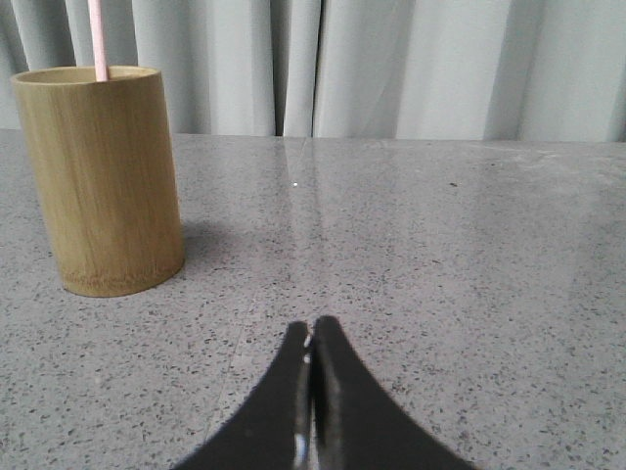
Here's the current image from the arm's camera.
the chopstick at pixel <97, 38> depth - 0.301 metres
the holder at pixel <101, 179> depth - 0.266 metres
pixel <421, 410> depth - 0.216 metres
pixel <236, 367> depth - 0.241 metres
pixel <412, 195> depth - 0.466 metres
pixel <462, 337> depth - 0.264 metres
